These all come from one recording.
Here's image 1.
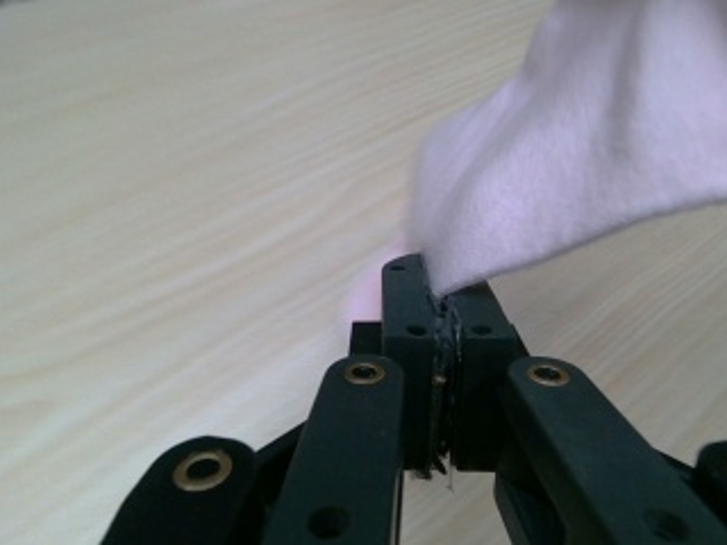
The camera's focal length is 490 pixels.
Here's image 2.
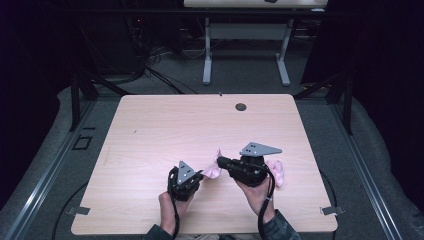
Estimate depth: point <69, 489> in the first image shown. 14.8cm
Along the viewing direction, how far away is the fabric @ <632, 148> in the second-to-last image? 7.6cm
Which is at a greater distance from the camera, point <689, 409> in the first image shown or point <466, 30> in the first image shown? Point <466, 30> in the first image shown
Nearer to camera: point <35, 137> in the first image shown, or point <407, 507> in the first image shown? Point <407, 507> in the first image shown
